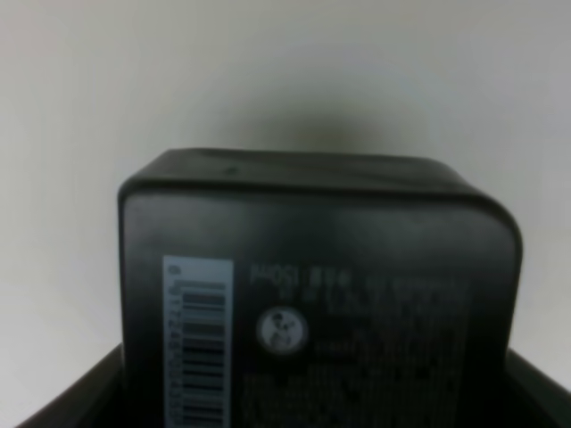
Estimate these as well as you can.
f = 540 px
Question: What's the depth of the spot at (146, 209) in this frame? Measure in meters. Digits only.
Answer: 0.081

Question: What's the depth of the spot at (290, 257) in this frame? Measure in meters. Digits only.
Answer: 0.082

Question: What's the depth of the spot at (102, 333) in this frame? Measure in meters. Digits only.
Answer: 0.146

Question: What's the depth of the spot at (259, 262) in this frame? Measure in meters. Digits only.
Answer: 0.082

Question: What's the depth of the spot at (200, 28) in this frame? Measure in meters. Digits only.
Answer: 0.121

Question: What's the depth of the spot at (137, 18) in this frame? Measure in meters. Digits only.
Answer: 0.120

